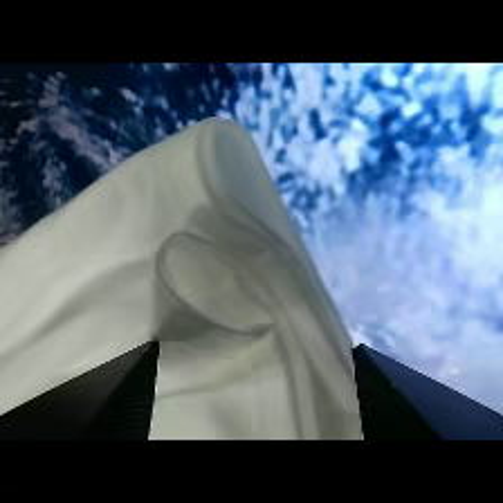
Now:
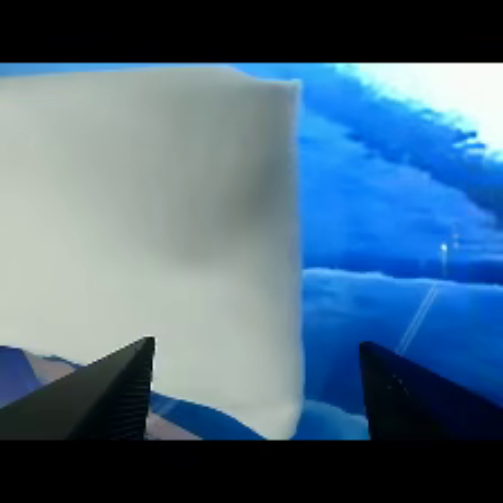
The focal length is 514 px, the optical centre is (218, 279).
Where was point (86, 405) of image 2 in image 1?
on the gripper
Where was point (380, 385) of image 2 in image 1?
on the gripper
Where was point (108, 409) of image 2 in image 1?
on the gripper
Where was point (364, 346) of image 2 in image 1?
on the gripper
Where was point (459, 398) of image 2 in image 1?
on the gripper
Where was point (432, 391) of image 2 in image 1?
on the gripper
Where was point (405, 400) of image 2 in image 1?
on the gripper
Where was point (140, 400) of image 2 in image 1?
on the gripper
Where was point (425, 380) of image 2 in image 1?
on the gripper
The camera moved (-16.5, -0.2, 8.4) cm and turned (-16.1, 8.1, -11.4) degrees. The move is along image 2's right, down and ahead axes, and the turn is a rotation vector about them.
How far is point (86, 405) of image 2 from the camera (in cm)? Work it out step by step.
Match in image 1: it moves with the camera, so can't triangulate
Depth ≈ 11.9 cm
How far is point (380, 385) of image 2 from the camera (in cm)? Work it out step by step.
Match in image 1: it moves with the camera, so can't triangulate
Depth ≈ 14.8 cm
